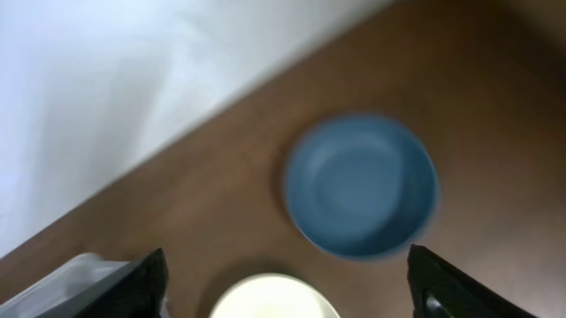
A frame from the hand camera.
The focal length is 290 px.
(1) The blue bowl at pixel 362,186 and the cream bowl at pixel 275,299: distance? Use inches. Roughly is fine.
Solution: 8 in.
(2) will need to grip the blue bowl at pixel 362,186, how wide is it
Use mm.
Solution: 199 mm.
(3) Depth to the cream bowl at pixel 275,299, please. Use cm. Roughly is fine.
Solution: 42 cm.
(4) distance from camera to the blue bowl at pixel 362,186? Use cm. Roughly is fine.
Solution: 43 cm.
